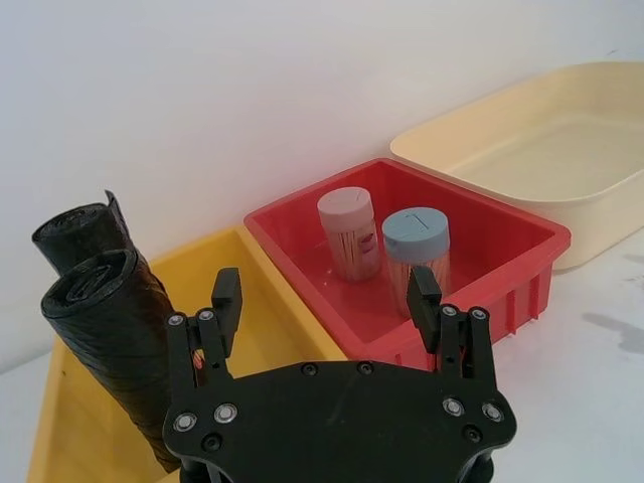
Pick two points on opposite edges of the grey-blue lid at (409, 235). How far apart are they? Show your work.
True size ≈ 4.5 cm
Edge pixels: (383, 235), (448, 235)
Size in pixels = 448 − 383 = 65 px
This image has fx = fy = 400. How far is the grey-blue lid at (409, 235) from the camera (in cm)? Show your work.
Depth = focal length × true size ÷ size in pixels = 400 × 4.5 ÷ 65 = 27.7 cm
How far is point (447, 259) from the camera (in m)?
0.295
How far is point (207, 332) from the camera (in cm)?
14.4
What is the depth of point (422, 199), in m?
0.400
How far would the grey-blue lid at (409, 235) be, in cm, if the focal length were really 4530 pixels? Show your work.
Depth = focal length × true size ÷ size in pixels = 4530 × 4.5 ÷ 65 = 313.6 cm
